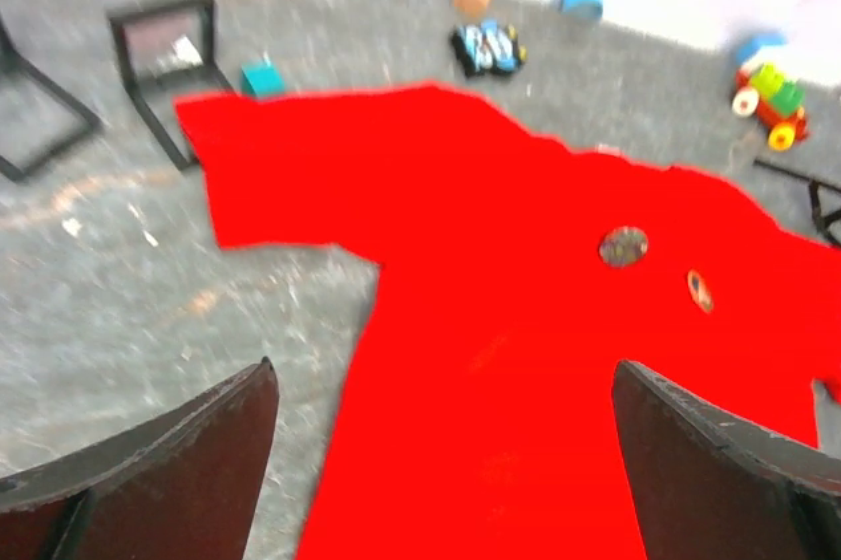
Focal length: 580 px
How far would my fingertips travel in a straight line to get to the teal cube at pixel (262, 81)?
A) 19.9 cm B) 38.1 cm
B
